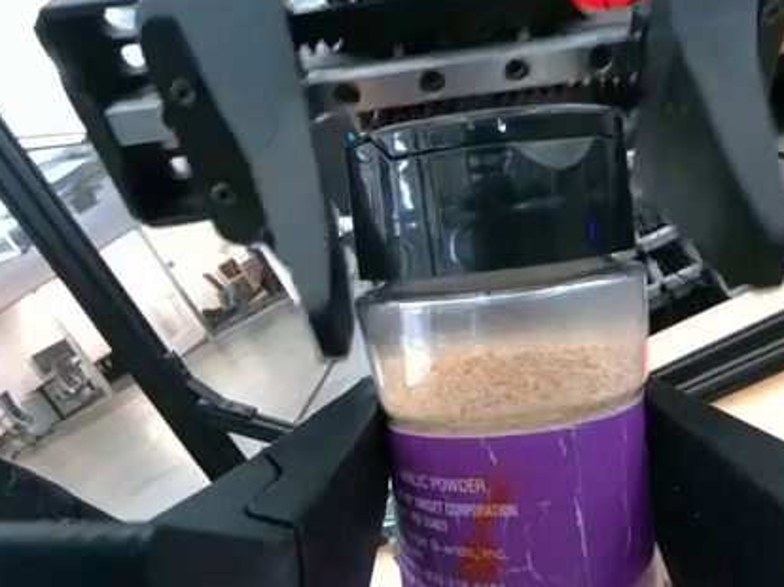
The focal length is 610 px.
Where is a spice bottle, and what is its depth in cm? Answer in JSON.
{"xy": [502, 313], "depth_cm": 7.8}
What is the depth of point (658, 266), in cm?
217.3
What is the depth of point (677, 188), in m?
0.13
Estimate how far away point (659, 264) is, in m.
2.17
